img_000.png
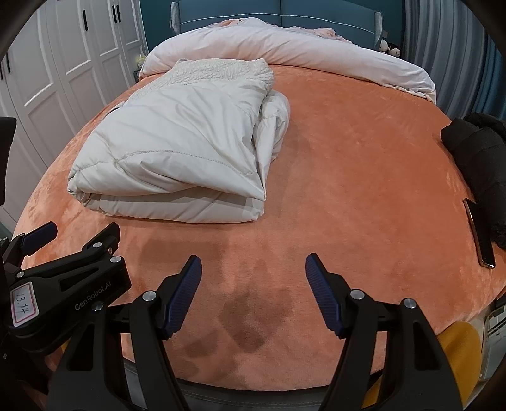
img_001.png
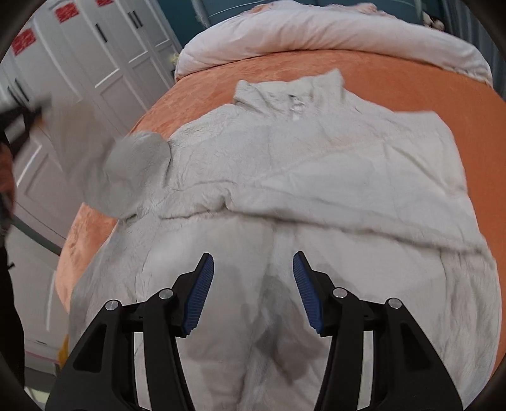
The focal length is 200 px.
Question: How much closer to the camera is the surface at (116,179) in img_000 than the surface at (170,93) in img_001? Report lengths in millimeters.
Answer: 569 mm

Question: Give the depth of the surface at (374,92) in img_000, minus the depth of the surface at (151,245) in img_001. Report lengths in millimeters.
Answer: 323 mm

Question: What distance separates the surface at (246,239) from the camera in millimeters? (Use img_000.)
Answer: Around 202 mm

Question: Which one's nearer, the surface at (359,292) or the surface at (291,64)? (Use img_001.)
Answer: The surface at (359,292)

